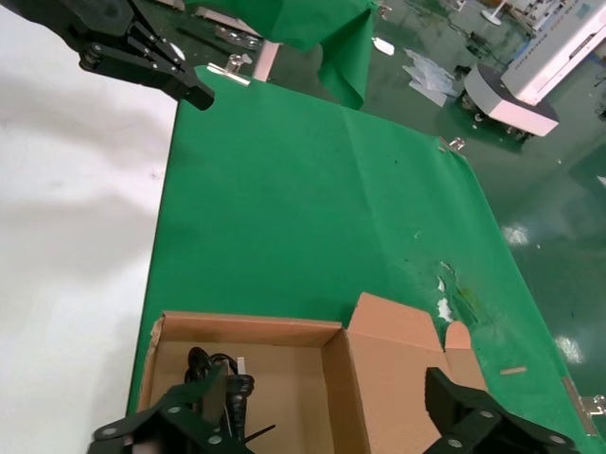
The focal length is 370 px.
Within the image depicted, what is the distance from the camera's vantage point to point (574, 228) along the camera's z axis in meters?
2.391

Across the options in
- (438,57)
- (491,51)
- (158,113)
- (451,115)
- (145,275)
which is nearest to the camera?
(145,275)

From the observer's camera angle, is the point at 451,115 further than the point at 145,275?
Yes

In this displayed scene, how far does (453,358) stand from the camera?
0.458 metres

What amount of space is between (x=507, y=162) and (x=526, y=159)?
31.9cm

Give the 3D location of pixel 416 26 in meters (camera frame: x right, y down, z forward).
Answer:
(1.117, -2.049, 3.698)

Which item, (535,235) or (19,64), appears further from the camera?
(535,235)

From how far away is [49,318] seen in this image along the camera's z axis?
308mm

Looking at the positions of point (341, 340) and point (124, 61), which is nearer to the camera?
point (124, 61)

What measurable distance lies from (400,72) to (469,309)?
2.730 m

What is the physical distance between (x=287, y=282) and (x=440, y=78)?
326.5 centimetres

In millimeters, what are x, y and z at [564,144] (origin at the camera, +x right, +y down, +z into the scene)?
(2278, -749, 3218)

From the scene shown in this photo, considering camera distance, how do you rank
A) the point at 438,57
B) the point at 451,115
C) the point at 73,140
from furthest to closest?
the point at 438,57, the point at 451,115, the point at 73,140

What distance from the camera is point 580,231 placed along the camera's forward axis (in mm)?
2413

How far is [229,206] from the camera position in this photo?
18.10 inches

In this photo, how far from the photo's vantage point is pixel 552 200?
2.507m

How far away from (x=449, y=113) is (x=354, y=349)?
284.0cm

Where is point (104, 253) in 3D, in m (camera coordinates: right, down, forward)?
(-0.195, 0.024, 0.359)

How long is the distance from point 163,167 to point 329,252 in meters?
0.233

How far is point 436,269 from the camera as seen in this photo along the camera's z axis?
0.547m

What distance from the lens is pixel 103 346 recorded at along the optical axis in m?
0.313

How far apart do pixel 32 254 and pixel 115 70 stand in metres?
0.181

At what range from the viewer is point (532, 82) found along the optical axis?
234.8 cm
